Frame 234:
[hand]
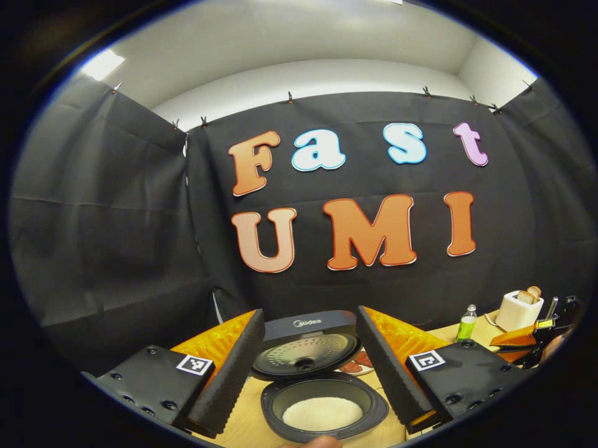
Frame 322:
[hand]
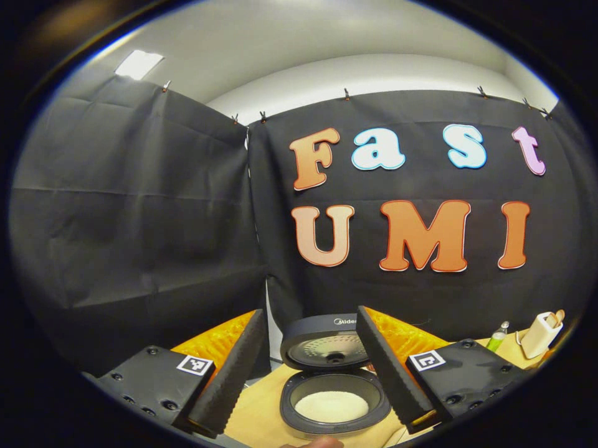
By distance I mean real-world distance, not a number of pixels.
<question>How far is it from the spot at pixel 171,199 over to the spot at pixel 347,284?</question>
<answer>That's roughly 0.854 m.</answer>
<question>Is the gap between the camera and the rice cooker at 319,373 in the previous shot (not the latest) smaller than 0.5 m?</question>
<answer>yes</answer>
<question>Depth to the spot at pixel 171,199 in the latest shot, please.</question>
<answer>About 0.656 m from the camera.</answer>
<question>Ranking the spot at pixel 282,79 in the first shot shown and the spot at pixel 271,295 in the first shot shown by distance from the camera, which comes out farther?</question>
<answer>the spot at pixel 282,79 in the first shot shown</answer>
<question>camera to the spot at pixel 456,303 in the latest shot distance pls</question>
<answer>The depth is 0.552 m.</answer>
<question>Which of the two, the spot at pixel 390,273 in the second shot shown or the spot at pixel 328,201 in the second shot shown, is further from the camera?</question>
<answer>The spot at pixel 328,201 in the second shot shown is deeper.</answer>
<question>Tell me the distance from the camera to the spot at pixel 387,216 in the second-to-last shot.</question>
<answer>Approximately 0.726 m.</answer>
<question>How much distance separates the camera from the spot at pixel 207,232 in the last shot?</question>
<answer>Approximately 0.807 m.</answer>
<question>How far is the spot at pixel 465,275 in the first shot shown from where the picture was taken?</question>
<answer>Depth: 0.603 m.</answer>
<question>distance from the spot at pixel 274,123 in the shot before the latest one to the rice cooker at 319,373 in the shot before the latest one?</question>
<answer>That's roughly 1.122 m.</answer>
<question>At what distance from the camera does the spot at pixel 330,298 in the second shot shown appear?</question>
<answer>0.904 m.</answer>
